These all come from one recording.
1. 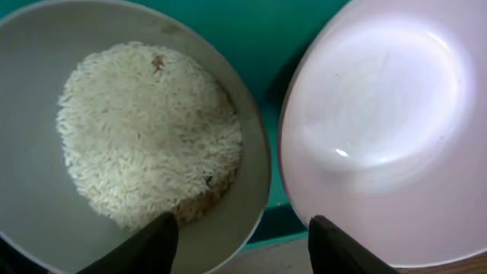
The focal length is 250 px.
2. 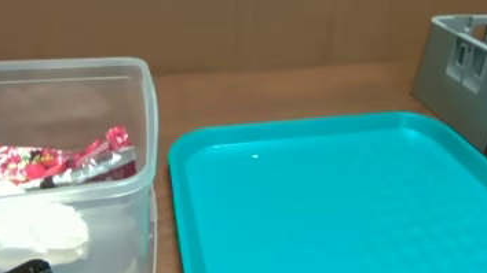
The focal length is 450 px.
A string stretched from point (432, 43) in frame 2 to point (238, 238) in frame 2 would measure 365mm.
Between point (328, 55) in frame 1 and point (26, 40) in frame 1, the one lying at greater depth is point (328, 55) in frame 1.
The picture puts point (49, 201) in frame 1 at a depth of 120mm.
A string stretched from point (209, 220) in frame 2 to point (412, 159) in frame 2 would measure 218mm.
